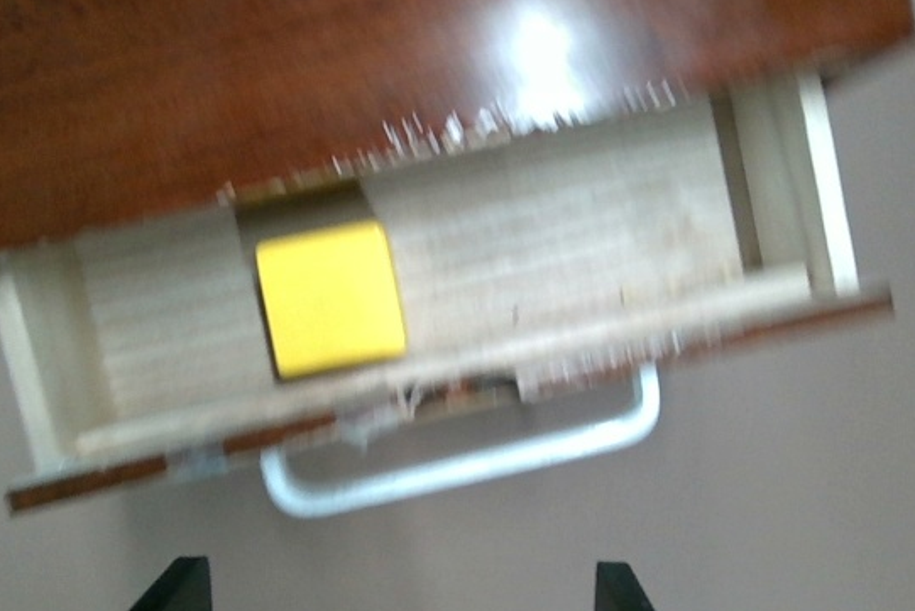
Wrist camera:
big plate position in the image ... no big plate in view
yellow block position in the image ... (330, 298)
